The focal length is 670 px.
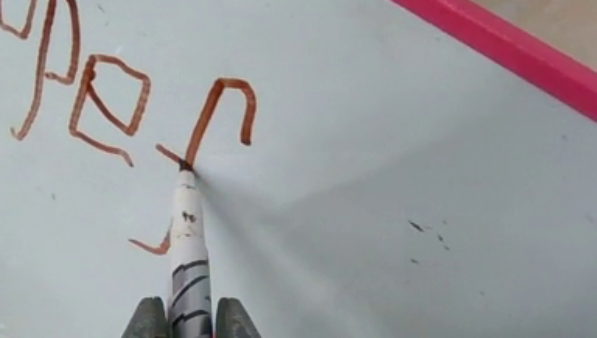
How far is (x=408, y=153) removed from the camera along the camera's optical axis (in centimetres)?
14.7

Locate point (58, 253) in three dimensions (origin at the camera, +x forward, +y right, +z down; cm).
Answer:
(24.9, -9.3, 3.2)

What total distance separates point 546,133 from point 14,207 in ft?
0.661

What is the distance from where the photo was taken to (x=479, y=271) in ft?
0.490

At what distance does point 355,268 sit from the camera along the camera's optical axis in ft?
0.553

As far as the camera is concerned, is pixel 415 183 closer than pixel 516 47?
No

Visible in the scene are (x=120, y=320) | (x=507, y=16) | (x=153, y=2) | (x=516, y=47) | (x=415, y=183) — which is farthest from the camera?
(x=507, y=16)

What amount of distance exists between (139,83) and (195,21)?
0.030 m

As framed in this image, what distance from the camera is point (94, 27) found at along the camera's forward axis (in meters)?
0.185

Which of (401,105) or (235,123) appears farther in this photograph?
(235,123)

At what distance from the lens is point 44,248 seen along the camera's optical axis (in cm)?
25.4

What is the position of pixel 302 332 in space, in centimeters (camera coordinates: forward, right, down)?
(19.0, 0.1, 4.6)

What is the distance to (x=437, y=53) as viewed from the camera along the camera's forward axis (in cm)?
13.4

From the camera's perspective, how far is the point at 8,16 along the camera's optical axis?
205 millimetres

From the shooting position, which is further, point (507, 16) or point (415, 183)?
point (507, 16)

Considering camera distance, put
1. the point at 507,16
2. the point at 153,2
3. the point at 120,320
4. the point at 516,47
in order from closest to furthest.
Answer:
the point at 516,47 < the point at 153,2 < the point at 120,320 < the point at 507,16

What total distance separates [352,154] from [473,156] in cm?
2.8

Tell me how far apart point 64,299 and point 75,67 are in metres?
0.110

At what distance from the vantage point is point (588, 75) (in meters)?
0.125

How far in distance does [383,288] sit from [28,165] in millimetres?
140

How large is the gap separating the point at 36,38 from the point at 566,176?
0.153 m

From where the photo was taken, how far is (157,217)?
205mm

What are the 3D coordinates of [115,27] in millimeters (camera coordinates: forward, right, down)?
(180, -49, -38)
